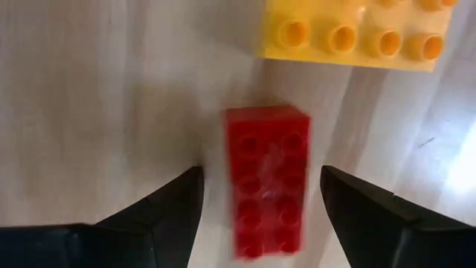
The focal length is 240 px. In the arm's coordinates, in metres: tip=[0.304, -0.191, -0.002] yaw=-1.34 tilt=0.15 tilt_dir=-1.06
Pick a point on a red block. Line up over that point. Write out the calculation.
Red block: pixel (267, 179)
Where the gripper would land: (265, 174)
Error right in the image ≈ -0.002 m
Error up in the image ≈ 0.006 m (as if seen from straight overhead; perspective puts the point's pixel below the landing spot)
Image right, in the arm's axes = (cos(yaw), sin(yaw)) = (cos(-1.34), sin(-1.34)) = (0.229, -0.973)
Image up, in the arm's axes = (-sin(yaw), cos(yaw)) = (0.973, 0.229)
Move = error right * image right + error up * image up = -0.002 * (0.229, -0.973) + 0.006 * (0.973, 0.229) = (0.005, 0.003) m
Target = tip + move = (0.304, -0.191) + (0.005, 0.003) = (0.309, -0.188) m
Distance to move = sqrt(0.005^2 + 0.003^2) = 0.006 m
Lined up before moving (within 0.02 m)? 0.006 < 0.02, so yes
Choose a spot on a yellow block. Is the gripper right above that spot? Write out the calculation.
Yellow block: pixel (356, 32)
Where the gripper would land: (265, 174)
Error right in the image ≈ 0.023 m
Error up in the image ≈ 0.058 m
Image right, in the arm's axes = (cos(yaw), sin(yaw)) = (cos(-1.34), sin(-1.34)) = (0.229, -0.973)
Image up, in the arm's axes = (-sin(yaw), cos(yaw)) = (0.973, 0.229)
Move = error right * image right + error up * image up = 0.023 * (0.229, -0.973) + 0.058 * (0.973, 0.229) = (0.062, -0.009) m
Target = tip + move = (0.304, -0.191) + (0.062, -0.009) = (0.366, -0.200) m
Distance to move = sqrt(0.062^2 + (-0.009)^2) = 0.063 m
Lined up (within 0.02 m)? 0.063 >= 0.02, so no
